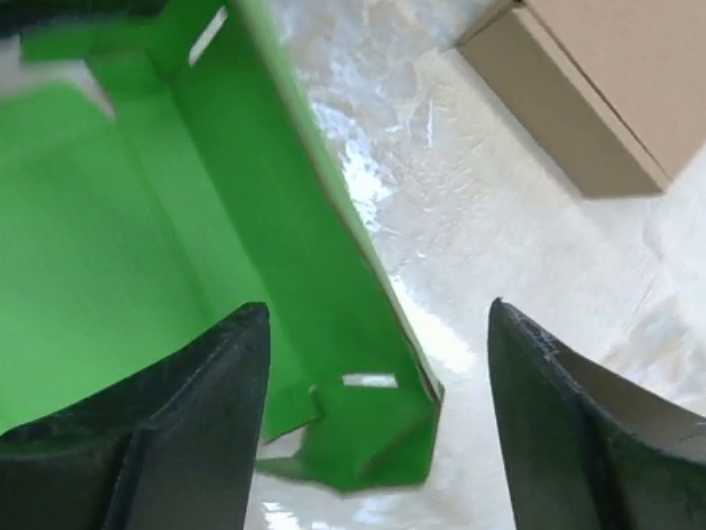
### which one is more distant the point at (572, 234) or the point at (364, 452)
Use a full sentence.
Of the point at (572, 234) and the point at (364, 452), the one farther from the camera is the point at (572, 234).

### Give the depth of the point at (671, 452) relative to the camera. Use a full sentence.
The distance between the lens and the point at (671, 452) is 6.0 centimeters.

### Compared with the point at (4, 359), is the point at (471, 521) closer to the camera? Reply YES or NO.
NO

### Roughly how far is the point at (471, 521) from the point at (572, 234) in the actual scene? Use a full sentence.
In the real scene, the point at (471, 521) and the point at (572, 234) are separated by 13.3 centimeters, point to point.

